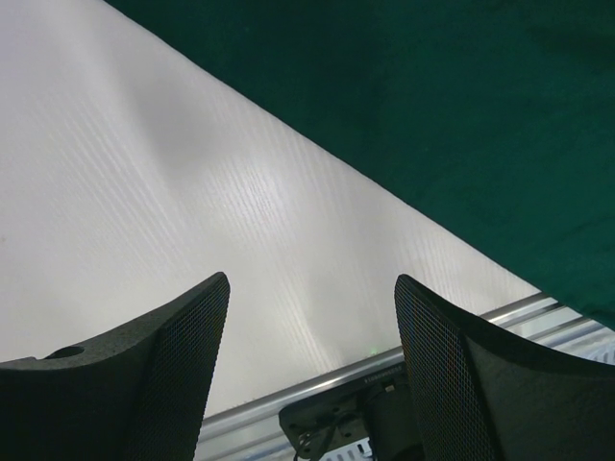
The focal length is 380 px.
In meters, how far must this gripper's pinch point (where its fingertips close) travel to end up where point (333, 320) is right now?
0.15

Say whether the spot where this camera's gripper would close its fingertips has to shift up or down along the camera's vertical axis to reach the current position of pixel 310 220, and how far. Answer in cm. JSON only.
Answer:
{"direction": "up", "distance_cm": 2.9}

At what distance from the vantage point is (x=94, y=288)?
0.24m

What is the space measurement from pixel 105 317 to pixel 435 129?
0.823 feet

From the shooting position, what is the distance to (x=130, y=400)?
7.0 cm

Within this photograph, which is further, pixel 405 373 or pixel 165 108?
pixel 405 373

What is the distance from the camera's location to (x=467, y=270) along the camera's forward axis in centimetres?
29.1

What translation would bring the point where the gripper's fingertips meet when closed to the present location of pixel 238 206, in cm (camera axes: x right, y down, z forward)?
(-4.6, -3.7, 8.4)

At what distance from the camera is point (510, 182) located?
0.26 m

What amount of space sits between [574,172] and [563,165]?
0.01 metres

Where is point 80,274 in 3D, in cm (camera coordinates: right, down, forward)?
(-14.9, 2.6, 23.6)

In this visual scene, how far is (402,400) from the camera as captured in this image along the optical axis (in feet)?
0.98

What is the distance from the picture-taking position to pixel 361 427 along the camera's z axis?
350 millimetres

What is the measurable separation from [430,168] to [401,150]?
0.084ft

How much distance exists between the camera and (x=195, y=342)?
10.8 centimetres

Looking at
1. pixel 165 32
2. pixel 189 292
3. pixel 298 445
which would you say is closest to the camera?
pixel 189 292

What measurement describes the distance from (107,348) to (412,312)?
88mm

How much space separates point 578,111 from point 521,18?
7.8 cm

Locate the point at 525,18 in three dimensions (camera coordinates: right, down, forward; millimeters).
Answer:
(119, -121, 209)

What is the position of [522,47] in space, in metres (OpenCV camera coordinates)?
(0.122, -0.109, 0.216)

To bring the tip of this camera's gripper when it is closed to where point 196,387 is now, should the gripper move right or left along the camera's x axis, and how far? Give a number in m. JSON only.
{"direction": "left", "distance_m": 0.033}

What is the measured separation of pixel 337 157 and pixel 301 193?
0.03 metres

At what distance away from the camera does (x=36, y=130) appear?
194mm

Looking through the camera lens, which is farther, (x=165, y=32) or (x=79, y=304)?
(x=79, y=304)

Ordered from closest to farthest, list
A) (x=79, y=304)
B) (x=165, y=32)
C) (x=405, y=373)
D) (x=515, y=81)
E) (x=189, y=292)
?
(x=189, y=292), (x=165, y=32), (x=515, y=81), (x=79, y=304), (x=405, y=373)

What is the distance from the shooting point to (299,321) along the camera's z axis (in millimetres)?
285

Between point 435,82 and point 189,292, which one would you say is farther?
point 435,82
